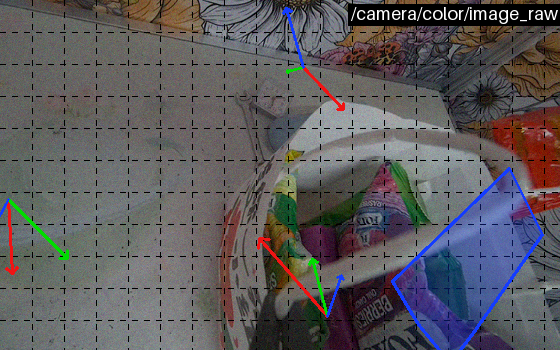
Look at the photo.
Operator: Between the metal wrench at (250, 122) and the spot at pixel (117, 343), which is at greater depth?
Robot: the metal wrench at (250, 122)
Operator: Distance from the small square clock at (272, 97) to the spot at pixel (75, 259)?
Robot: 342 mm
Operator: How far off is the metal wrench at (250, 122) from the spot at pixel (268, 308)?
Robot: 393 mm
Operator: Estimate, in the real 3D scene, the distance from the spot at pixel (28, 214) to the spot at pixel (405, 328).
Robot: 388 mm
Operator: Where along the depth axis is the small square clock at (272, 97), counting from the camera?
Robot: 470 mm
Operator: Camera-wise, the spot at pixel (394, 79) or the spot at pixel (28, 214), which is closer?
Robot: the spot at pixel (28, 214)
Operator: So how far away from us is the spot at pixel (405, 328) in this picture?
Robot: 204 mm
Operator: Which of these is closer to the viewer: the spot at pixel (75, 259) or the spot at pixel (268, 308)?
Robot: the spot at pixel (268, 308)
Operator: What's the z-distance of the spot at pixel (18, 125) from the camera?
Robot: 329 mm
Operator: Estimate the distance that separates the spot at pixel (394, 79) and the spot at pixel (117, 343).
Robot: 736 mm
